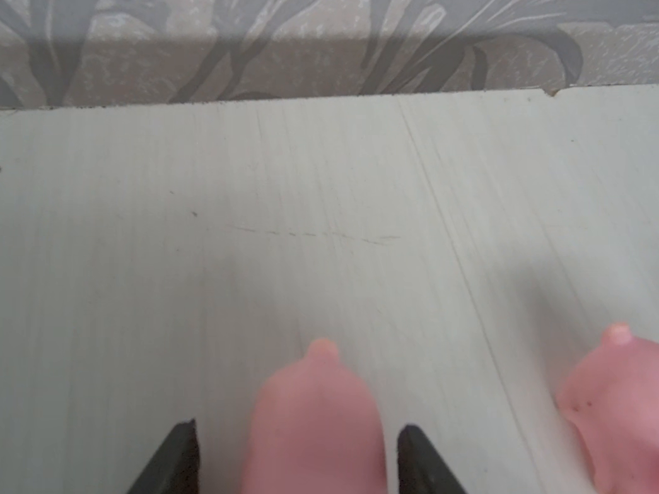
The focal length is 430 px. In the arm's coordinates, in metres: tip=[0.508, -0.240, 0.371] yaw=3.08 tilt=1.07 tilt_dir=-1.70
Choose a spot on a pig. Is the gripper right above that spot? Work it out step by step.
Pig: at (315, 462)
Where the gripper would land: (299, 454)
Gap right in the picture ≈ 0.001 m
Gap up in the picture ≈ -0.003 m
Picture right, in the arm's axes = (cos(yaw), sin(yaw)) = (cos(3.08), sin(3.08)) = (-0.998, 0.062)
Picture up, in the arm's axes = (-sin(yaw), cos(yaw)) = (-0.062, -0.998)
Move = gap right × picture right + gap up × picture up = 0.001 × (-0.998, 0.062) + (-0.003) × (-0.062, -0.998) = (-0.001, 0.003) m
Goal = tip + move = (0.508, -0.240) + (-0.001, 0.003) = (0.507, -0.237) m
Distance to move = √((-0.001)² + 0.003²) = 0.003 m
Lined up (within 0.02 m)? 0.003 < 0.02, so yes
